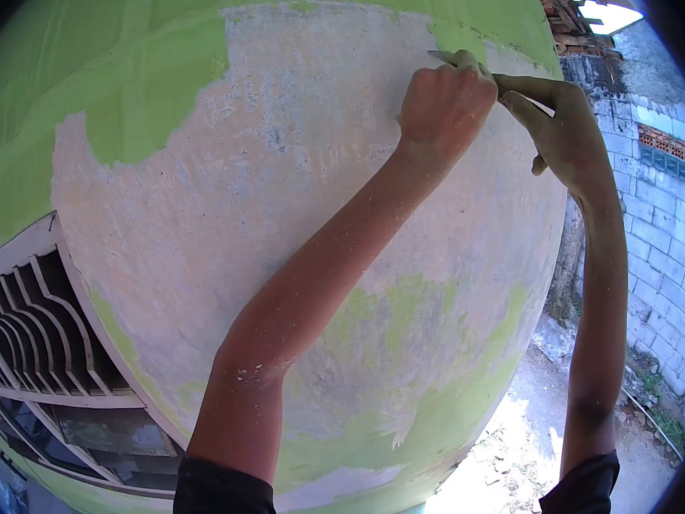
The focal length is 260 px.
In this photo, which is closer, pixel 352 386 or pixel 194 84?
pixel 194 84

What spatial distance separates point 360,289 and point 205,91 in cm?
27.1

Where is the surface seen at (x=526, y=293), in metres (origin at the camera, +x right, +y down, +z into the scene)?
(0.397, 0.072, 0.458)

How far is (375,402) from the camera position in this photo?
411mm

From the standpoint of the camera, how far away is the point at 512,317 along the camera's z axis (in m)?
0.466

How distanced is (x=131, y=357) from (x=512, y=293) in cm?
63.6

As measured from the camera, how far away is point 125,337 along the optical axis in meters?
0.227

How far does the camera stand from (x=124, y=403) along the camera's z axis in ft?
0.925

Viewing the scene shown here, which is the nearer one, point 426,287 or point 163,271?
point 163,271

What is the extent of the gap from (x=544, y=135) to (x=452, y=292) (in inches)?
10.73

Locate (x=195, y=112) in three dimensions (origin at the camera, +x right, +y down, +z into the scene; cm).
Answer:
(-12.9, -13.3, 18.4)

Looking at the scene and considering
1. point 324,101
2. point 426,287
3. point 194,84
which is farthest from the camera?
point 426,287

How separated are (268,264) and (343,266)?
0.095 metres

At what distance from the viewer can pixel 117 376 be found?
0.267 metres

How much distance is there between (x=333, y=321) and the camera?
12.50 inches

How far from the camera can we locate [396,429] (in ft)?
1.591

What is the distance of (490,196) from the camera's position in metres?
0.325

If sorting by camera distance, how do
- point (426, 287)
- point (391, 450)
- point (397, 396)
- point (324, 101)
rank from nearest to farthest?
point (324, 101)
point (426, 287)
point (397, 396)
point (391, 450)

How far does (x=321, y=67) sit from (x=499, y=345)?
59.7 cm

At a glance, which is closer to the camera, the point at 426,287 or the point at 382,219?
the point at 382,219

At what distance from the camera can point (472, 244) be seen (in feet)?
1.137

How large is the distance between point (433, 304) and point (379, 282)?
0.107 metres

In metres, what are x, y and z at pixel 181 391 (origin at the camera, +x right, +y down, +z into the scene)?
(-0.222, 0.187, 0.281)
